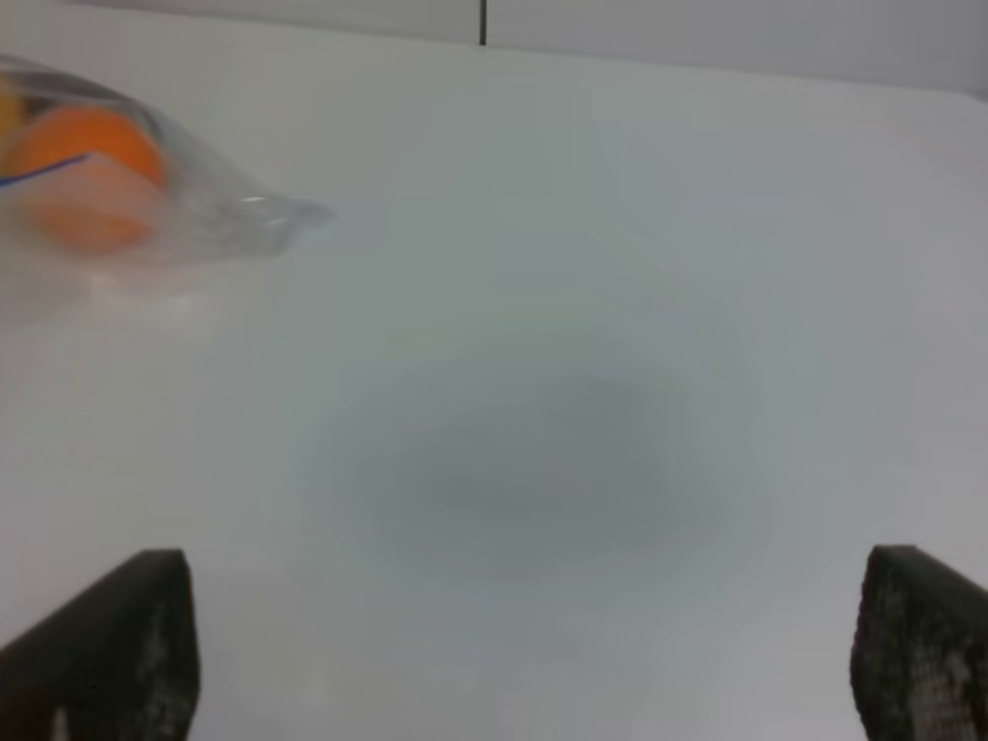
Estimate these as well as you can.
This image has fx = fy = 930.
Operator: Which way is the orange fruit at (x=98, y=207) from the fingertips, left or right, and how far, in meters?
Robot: 0.194 left
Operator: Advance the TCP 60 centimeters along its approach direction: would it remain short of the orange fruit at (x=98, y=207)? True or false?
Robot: false
